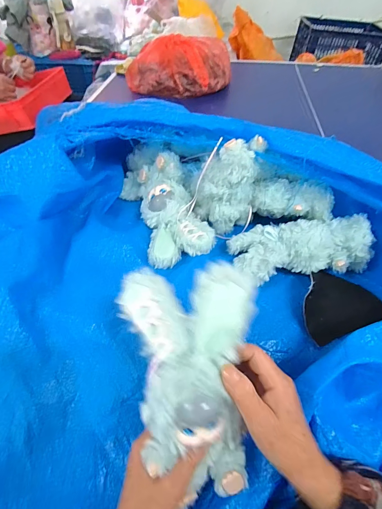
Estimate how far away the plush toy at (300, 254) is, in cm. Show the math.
Edge pixels: (234, 258), (374, 240)
Actual size ~ 23.0 cm
Apparent size = sqrt((374 - 234)**2 + (258 - 240)**2) = 141 px
Focal length ~ 290 px
Depth = focal length * actual size / apparent size = 290 * 23.0 / 141 = 47.3 cm
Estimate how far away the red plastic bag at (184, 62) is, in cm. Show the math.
Edge pixels: (125, 73), (231, 73)
Actual size ~ 36.9 cm
Apparent size = 231 - 125 = 106 px
Depth = focal length * actual size / apparent size = 290 * 36.9 / 106 = 101.0 cm
